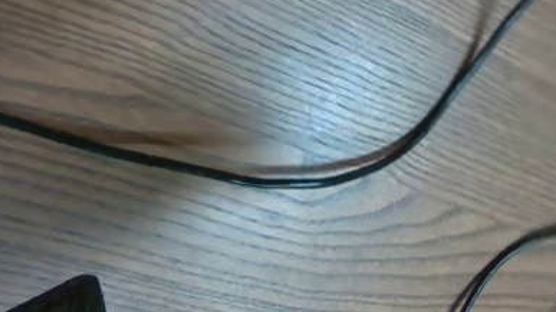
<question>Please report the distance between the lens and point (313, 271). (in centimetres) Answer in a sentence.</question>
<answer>I'd say 25.6 cm.</answer>
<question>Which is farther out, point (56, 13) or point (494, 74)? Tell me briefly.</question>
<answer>Probably point (494, 74).</answer>
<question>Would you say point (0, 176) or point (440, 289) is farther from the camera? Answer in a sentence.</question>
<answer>Point (440, 289) is further.</answer>
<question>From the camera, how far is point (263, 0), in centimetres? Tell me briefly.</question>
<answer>22.5 cm, roughly.</answer>
